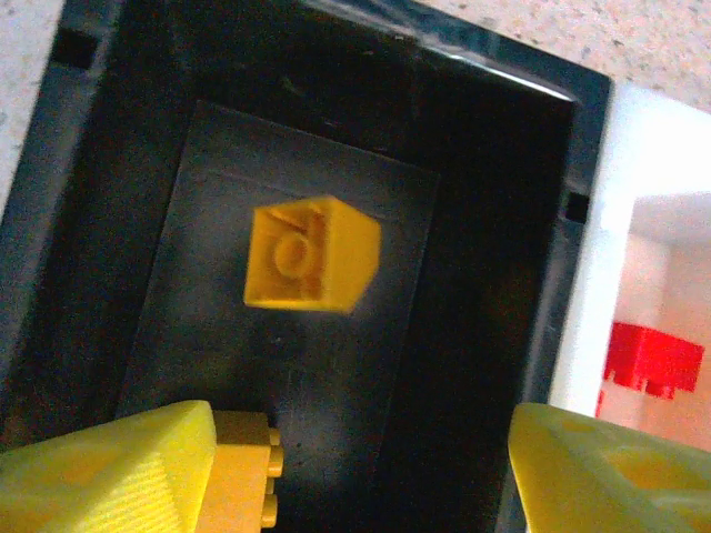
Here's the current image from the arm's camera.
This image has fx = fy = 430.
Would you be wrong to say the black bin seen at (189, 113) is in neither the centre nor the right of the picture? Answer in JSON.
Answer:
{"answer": "no"}
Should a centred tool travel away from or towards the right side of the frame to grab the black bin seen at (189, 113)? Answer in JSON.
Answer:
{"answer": "away from"}
